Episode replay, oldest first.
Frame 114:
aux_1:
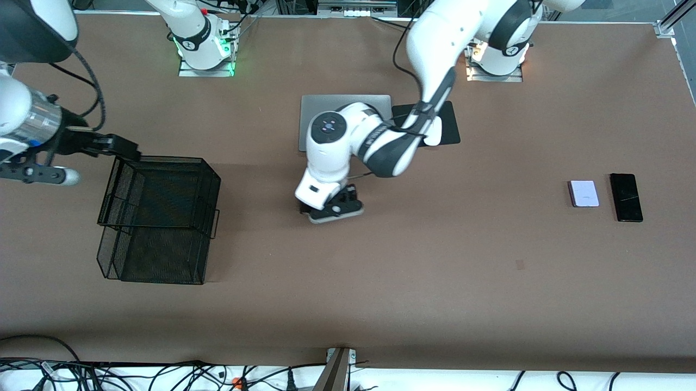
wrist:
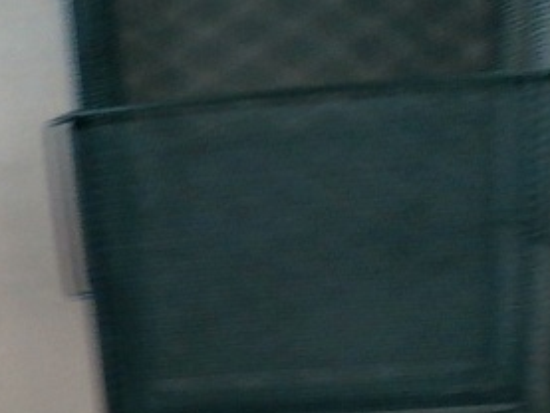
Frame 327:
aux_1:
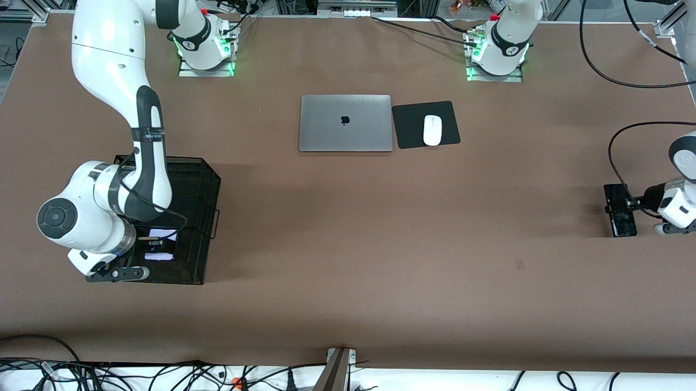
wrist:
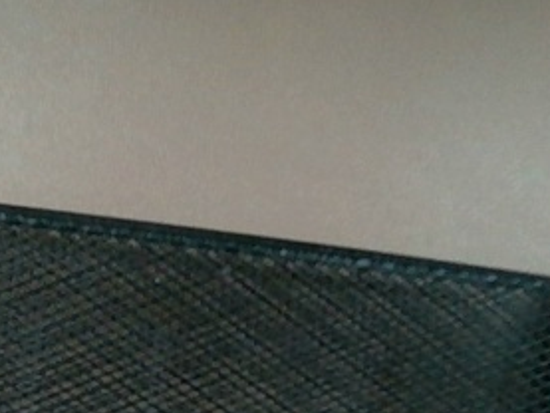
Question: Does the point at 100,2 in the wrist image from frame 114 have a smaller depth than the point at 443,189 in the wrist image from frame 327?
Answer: No.

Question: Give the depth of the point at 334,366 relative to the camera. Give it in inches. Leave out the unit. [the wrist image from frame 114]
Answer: 20.9

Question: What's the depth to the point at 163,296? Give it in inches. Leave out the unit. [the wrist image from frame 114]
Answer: 20.3

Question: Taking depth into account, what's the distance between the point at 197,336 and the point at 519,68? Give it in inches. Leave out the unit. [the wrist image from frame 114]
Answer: 10.3

